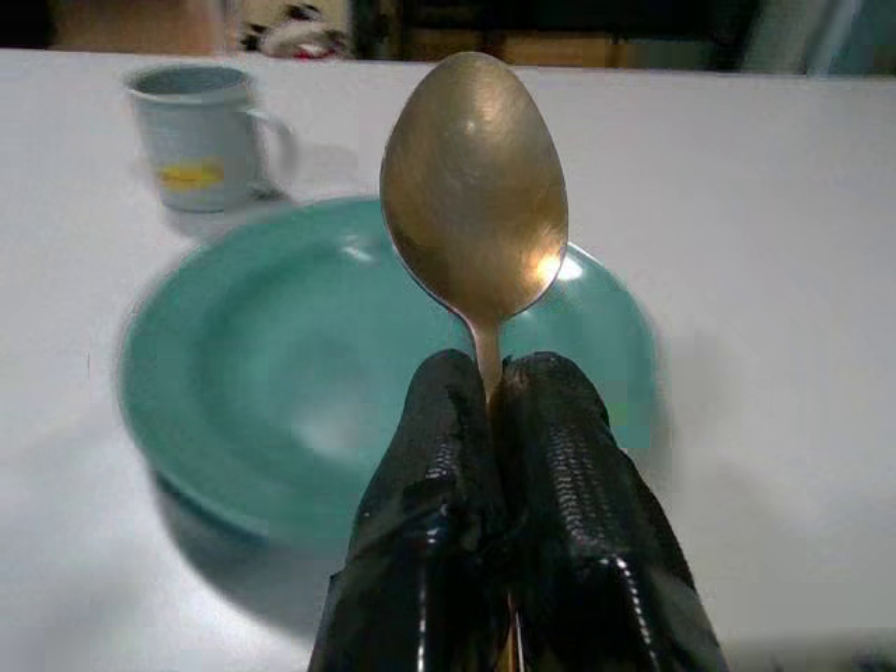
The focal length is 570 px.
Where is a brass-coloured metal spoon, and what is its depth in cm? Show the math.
Position in the image: (476, 191)
Endpoints: (405, 264), (561, 174)
Size in pixels = √((561 - 405)² + (264 - 174)²) = 180 px
Real size ≈ 4.0 cm
Depth = focal length × real size / size in pixels = 570 × 4.0 / 180 = 12.7 cm
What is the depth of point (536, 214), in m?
0.123
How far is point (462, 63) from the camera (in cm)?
12.7
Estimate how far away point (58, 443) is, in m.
0.214
